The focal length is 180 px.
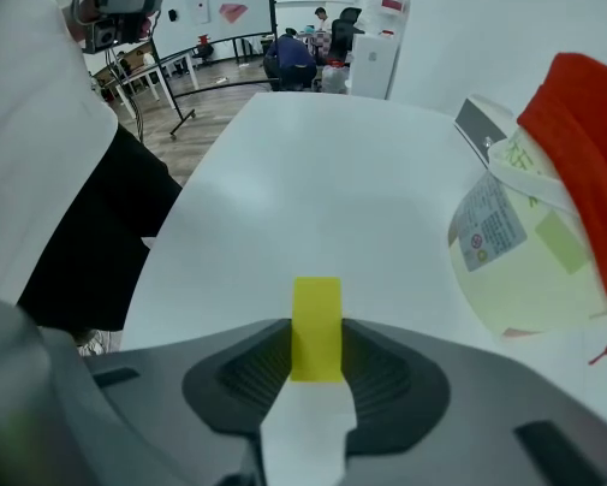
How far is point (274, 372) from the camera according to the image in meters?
0.093

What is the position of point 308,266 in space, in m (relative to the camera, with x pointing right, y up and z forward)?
(0.004, -0.019, 0.148)

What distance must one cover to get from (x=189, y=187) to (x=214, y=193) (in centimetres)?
4.3

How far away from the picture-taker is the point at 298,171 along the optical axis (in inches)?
7.93

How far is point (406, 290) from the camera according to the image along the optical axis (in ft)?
0.439

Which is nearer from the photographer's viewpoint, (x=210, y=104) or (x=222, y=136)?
(x=222, y=136)

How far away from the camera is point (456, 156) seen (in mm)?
211

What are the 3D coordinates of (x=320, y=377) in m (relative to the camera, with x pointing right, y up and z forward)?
(0.010, -0.092, 0.109)

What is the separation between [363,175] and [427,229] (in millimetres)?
94

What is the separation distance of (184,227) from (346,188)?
0.583 ft

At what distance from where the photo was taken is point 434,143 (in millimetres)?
226

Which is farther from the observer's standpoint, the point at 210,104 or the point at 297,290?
the point at 210,104

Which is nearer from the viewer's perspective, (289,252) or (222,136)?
(289,252)

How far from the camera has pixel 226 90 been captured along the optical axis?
2.176m

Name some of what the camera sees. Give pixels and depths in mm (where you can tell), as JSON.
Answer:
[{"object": "yellow toy block", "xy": [317, 329], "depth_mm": 115}, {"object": "container", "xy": [534, 262]}]

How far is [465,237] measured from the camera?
0.115 m

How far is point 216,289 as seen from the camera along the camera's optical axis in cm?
14.3
